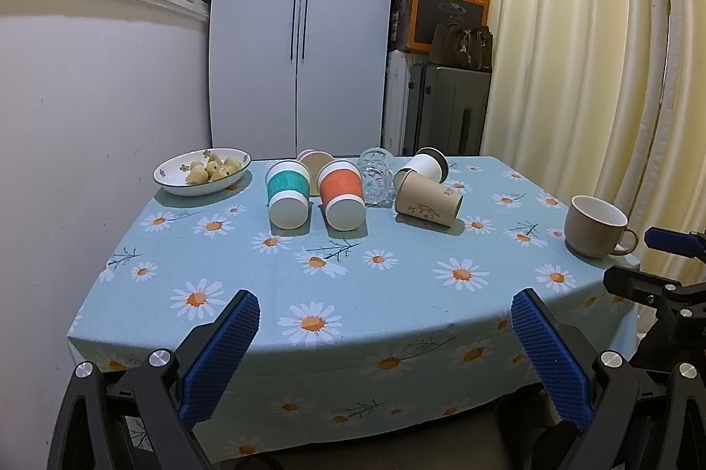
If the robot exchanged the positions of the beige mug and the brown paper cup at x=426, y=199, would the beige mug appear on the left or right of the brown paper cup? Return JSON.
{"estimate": "left"}
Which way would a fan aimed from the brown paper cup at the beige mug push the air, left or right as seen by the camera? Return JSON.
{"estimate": "right"}
